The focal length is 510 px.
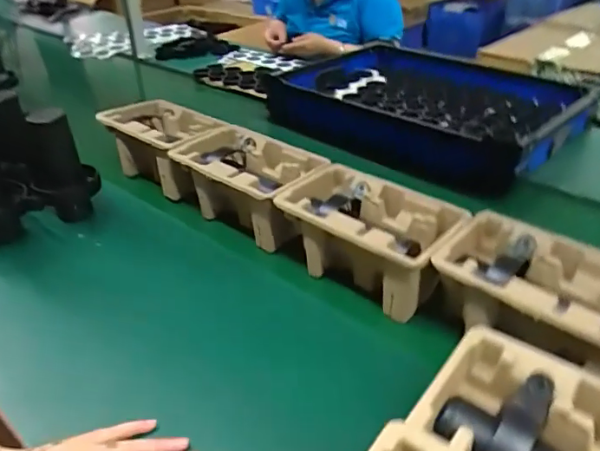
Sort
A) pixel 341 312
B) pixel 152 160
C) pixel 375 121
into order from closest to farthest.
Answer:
pixel 341 312, pixel 152 160, pixel 375 121

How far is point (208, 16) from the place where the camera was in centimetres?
198.5

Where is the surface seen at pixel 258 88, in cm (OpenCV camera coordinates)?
(-9.9, -33.0, 122.6)

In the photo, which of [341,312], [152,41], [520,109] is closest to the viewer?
[341,312]

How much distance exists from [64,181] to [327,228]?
41.2 centimetres

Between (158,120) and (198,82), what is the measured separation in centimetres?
44.1

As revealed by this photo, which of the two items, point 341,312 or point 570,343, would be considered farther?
point 341,312

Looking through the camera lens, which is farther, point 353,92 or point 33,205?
point 353,92

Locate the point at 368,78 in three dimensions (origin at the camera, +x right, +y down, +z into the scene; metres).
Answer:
(0.180, -0.384, 1.328)

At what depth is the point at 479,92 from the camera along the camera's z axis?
50.95 inches

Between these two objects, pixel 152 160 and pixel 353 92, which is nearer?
pixel 152 160

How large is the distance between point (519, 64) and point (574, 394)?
1501mm

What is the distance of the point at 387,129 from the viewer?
976 millimetres

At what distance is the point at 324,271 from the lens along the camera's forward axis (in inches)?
28.11

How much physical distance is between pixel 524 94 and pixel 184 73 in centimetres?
86.4

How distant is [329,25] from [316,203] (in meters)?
0.95

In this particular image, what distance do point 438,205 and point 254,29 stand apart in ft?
4.70

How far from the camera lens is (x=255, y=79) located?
1265 mm

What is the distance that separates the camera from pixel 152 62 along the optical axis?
4.542 ft

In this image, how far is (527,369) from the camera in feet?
1.45

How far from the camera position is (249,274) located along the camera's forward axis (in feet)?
2.33

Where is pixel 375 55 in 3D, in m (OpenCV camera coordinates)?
(0.198, -0.443, 1.327)

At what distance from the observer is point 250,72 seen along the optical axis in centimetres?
128.7
